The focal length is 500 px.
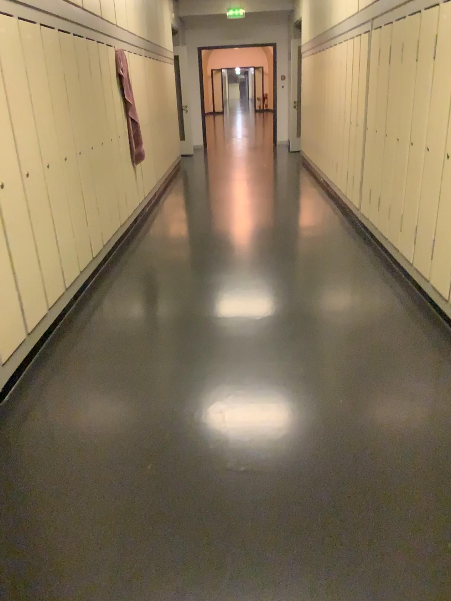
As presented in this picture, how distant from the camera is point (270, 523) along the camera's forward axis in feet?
5.57

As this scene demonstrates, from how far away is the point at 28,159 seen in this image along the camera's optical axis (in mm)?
2699

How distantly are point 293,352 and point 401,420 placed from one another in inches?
29.3

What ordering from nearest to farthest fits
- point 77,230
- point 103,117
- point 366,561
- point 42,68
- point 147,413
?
point 366,561, point 147,413, point 42,68, point 77,230, point 103,117

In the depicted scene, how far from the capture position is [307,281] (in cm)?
372

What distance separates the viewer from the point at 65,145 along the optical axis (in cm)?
334

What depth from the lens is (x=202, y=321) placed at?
3.18m

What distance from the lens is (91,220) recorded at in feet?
13.0

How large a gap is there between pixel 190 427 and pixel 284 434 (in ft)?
1.36

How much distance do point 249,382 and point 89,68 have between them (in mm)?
2939

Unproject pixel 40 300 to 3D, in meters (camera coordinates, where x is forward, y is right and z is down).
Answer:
(2.83, -1.04, 0.04)

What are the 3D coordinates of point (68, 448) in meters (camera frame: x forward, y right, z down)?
(2.10, -0.66, 0.65)

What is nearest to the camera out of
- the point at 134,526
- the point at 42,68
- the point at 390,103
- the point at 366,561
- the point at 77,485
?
the point at 366,561

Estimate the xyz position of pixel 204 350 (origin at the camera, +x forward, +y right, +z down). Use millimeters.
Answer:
(2844, -114, 317)

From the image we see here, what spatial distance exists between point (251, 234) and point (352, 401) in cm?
282

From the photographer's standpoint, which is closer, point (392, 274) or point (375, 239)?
point (392, 274)

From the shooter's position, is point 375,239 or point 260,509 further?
point 375,239

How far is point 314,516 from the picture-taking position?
5.63 feet

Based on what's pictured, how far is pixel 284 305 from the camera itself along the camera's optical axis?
11.0 ft

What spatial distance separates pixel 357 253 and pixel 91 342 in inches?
94.7

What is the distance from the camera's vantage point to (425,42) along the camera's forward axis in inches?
121

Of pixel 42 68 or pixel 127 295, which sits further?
pixel 127 295

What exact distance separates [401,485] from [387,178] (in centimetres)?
269
